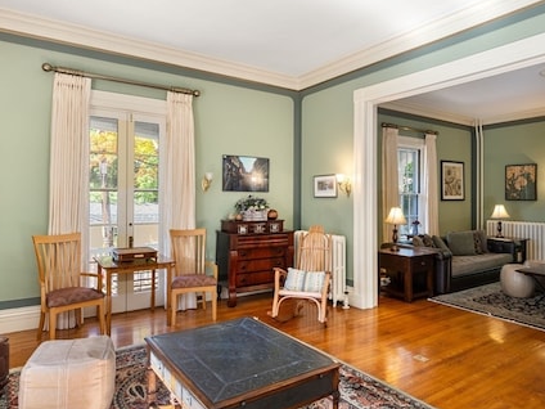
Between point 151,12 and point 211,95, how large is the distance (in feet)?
5.02

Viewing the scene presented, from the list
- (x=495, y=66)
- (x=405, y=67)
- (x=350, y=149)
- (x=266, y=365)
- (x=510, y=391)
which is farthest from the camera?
(x=350, y=149)

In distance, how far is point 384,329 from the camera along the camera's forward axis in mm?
4099

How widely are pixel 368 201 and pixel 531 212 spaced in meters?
4.84

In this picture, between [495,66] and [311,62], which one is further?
[311,62]

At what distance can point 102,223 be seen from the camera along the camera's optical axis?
15.1 feet

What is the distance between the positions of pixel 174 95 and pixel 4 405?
12.0 ft

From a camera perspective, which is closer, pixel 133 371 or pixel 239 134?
pixel 133 371

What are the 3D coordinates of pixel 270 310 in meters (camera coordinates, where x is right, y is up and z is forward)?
(-0.02, -1.36, 4.82)

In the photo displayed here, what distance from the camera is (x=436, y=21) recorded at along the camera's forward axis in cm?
382

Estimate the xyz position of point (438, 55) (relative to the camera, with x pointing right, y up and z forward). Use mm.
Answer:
(1789, 1593, 3907)

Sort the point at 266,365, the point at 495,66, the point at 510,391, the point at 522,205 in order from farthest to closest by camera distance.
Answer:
the point at 522,205, the point at 495,66, the point at 510,391, the point at 266,365

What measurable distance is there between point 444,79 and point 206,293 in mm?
4003

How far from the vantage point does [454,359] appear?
3.28 metres

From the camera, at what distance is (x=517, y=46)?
3.24 meters

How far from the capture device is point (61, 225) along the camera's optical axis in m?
4.21

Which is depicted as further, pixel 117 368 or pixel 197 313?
pixel 197 313

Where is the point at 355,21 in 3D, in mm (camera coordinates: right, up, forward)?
(897, 1972, 3955)

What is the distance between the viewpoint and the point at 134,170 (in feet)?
15.6

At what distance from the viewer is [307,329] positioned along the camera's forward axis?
13.5 ft

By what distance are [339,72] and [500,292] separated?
13.3 ft

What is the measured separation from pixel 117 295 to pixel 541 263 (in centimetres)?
615

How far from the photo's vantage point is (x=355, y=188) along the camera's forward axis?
502cm
